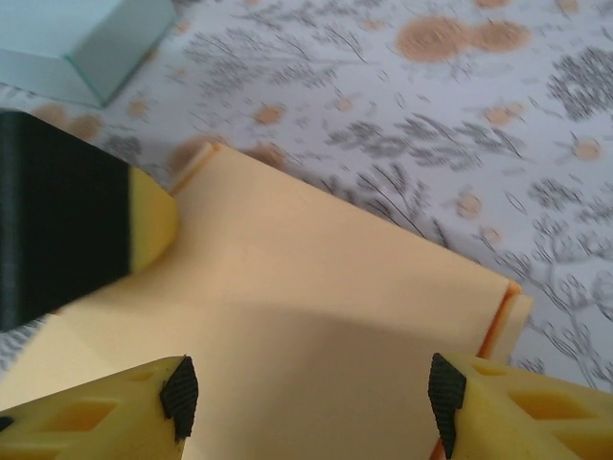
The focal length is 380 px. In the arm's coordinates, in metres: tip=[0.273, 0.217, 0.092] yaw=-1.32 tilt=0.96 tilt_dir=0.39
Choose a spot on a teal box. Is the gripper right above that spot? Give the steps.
Teal box: pixel (86, 43)
Going straight down, the gripper lands at: (336, 390)
Offset right in the image ≈ -0.156 m
Offset up in the image ≈ 0.217 m
Image right, in the arm's axes = (cos(yaw), sin(yaw)) = (cos(-1.32), sin(-1.32)) = (0.248, -0.969)
Image up, in the arm's axes = (-sin(yaw), cos(yaw)) = (0.969, 0.248)
Move = offset right · image right + offset up · image up = -0.156 · (0.248, -0.969) + 0.217 · (0.969, 0.248) = (0.172, 0.205) m
New position = tip + move = (0.273, 0.217) + (0.172, 0.205) = (0.445, 0.422) m
Distance to move = √(0.172² + 0.205²) = 0.268 m
Lined up (within 0.02 m)? 0.268 ≥ 0.02, so no
